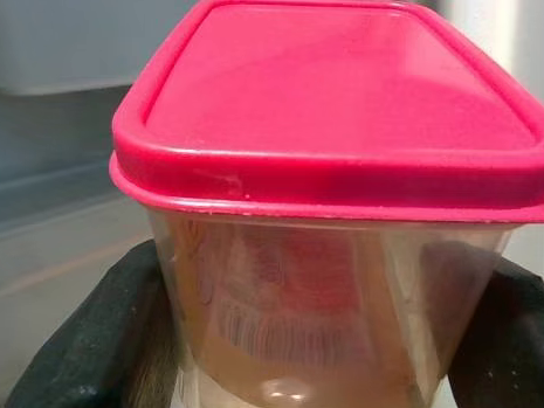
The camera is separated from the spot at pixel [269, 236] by 7 centimeters.
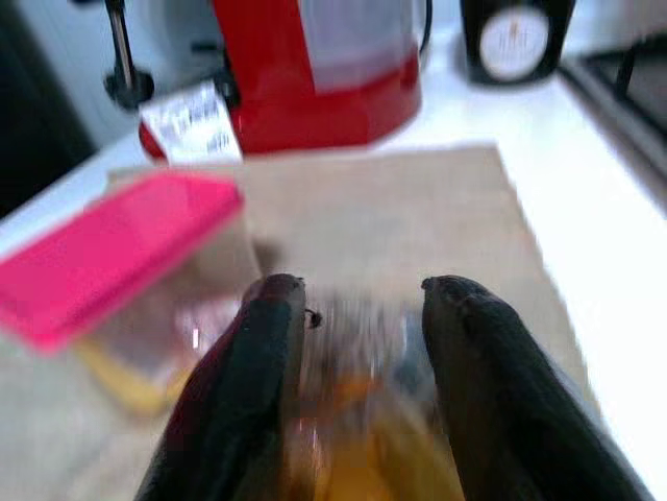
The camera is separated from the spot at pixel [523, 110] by 37 centimeters.
